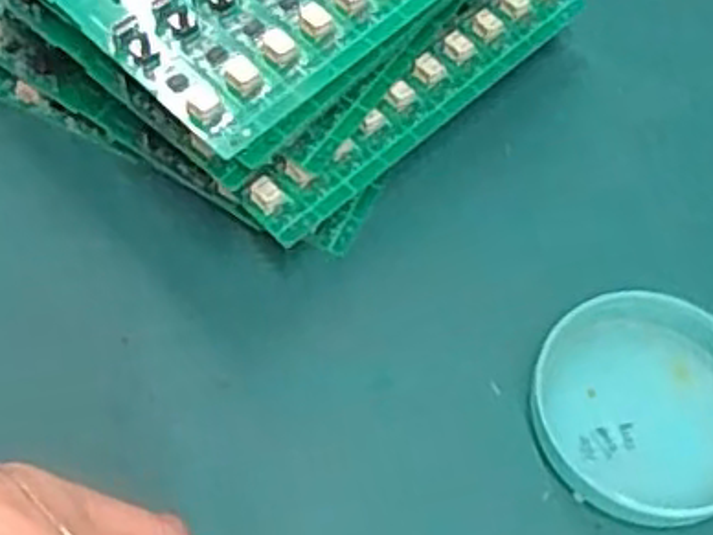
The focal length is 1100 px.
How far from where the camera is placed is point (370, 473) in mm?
309

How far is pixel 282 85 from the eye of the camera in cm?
29.8

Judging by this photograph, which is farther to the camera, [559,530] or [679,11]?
[679,11]

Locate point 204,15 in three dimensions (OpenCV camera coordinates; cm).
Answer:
(-4.3, -7.2, 30.6)

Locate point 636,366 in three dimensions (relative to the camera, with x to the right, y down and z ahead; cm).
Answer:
(8.2, 2.8, 33.1)

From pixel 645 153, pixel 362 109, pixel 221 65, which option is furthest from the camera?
pixel 645 153

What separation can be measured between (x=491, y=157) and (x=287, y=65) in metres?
0.10

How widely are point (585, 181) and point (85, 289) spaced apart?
16.6 centimetres

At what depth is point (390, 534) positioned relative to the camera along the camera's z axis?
30.3 centimetres

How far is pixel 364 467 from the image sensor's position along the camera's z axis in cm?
31.0

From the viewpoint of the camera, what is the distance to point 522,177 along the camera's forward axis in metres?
0.36

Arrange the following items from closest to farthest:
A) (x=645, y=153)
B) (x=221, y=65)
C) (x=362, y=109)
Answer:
(x=221, y=65) → (x=362, y=109) → (x=645, y=153)

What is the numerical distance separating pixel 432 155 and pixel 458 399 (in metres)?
0.09

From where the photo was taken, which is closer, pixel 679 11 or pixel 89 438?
pixel 89 438

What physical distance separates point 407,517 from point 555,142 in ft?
0.46

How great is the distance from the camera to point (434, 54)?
35.1 centimetres

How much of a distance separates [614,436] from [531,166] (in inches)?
3.74

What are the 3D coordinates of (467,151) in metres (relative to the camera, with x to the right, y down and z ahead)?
(0.037, -0.039, 0.367)

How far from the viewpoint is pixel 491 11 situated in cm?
36.4

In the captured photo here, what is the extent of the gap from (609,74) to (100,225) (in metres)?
0.18

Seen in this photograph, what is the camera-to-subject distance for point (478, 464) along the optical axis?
314 mm

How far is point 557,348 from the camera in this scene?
1.075 feet
